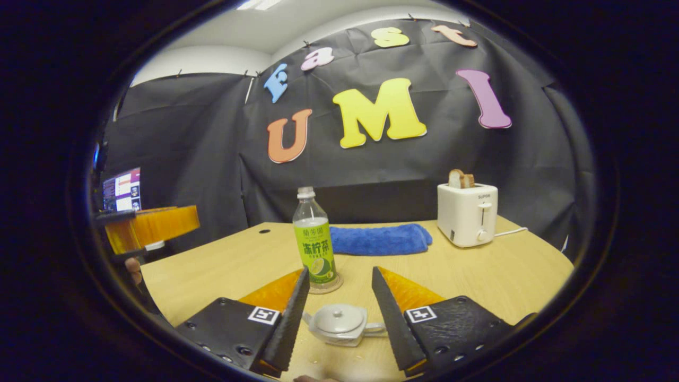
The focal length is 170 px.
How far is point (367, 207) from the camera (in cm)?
66.4
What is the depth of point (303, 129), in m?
0.758
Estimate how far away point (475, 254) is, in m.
0.281
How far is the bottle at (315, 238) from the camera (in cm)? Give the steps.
True size ≈ 5.7 cm
Edges: (297, 243), (330, 236)
Apparent size = √((330 - 297)² + (243 - 236)²) = 34 px
Distance = focal length · true size / apparent size = 170 · 5.7 / 34 = 28.5 cm
